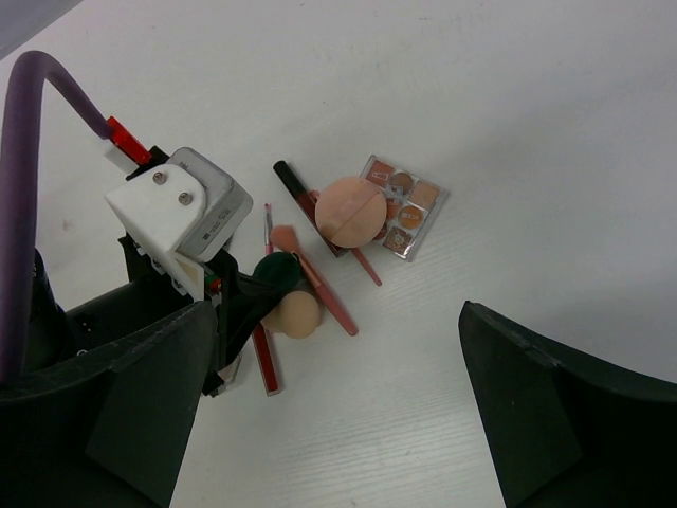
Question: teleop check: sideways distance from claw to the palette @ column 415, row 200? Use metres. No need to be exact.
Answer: Right by 0.06 m

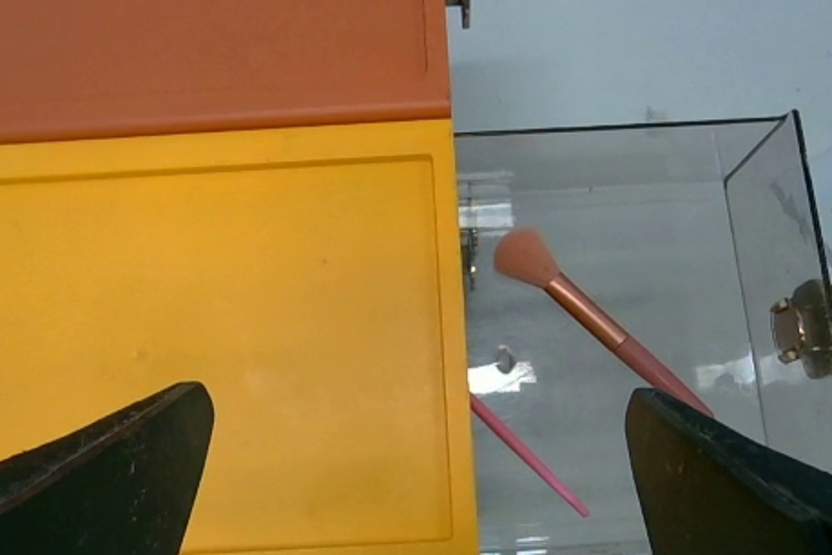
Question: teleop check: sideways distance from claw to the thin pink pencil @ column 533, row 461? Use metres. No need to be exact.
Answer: Right by 0.06 m

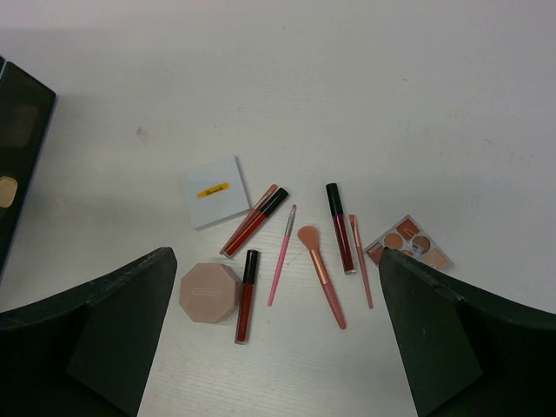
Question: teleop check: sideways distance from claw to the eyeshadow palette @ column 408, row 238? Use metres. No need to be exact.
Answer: Right by 0.14 m

